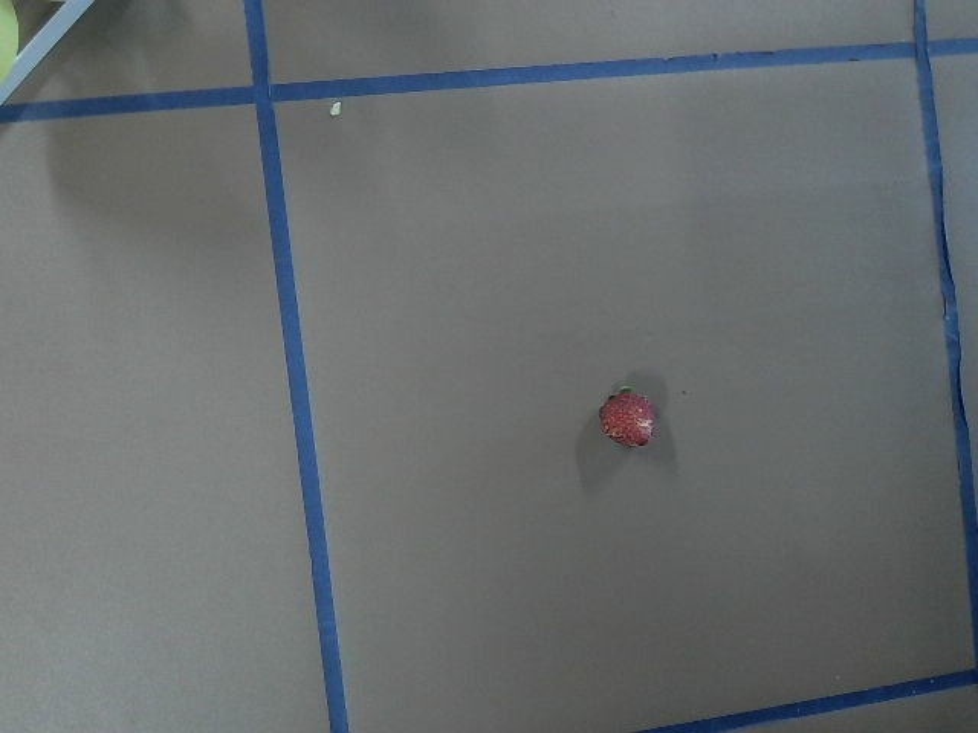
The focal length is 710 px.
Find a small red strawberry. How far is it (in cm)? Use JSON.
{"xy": [627, 416], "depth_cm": 39.1}
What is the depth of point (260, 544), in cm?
39.7
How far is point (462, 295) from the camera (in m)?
0.41
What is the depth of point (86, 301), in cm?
38.5
